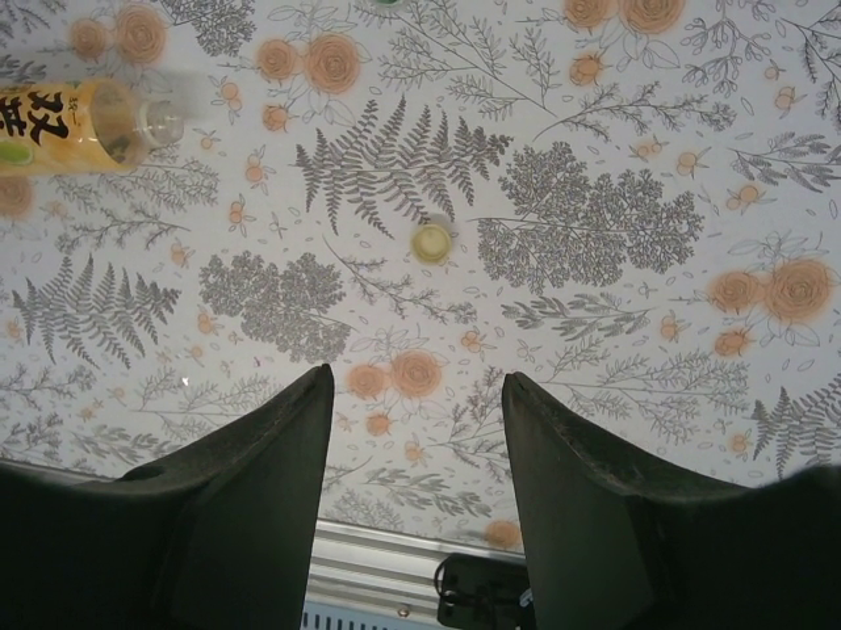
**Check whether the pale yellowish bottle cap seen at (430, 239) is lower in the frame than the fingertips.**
no

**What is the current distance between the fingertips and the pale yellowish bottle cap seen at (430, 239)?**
248 mm

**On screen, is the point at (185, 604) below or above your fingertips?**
below

